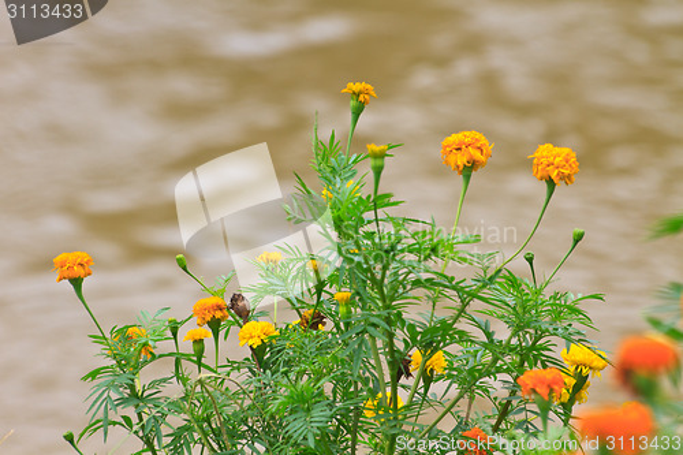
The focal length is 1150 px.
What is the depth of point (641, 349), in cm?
85.2
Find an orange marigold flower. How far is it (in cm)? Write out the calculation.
Position in the image: (645, 357)
Opposite edges: (615, 364), (676, 351)
Span in pixels = √((676 - 615)² + (364 - 351)²) = 62 px
Real span ≈ 4.6 cm
Distance = focal length · real span / span in pixels = 1150 · 4.6 / 62 = 85.3 cm
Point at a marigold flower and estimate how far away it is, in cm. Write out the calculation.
Position in the image: (619, 426)
Opposite edges: (579, 425), (653, 426)
Span in pixels = √((653 - 579)² + (426 - 425)²) = 74 px
Real span ≈ 5.4 cm
Distance = focal length · real span / span in pixels = 1150 · 5.4 / 74 = 83.9 cm
